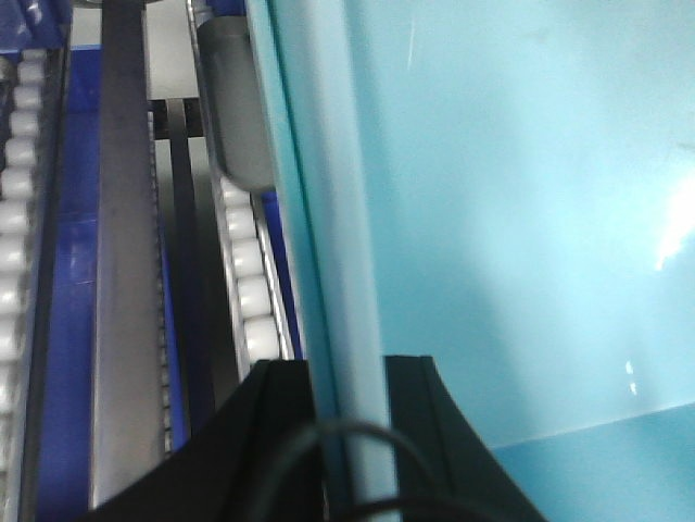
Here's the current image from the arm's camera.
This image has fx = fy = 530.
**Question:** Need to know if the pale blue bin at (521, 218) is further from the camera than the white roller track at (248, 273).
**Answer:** No

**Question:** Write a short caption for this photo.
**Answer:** Gripper at the rim of a light blue container

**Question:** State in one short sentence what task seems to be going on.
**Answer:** A gripper seems to be grasping a light blue plastic container by its edge, beside some roller tracks.

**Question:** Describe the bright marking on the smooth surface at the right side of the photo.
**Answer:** White, glossy light reflections

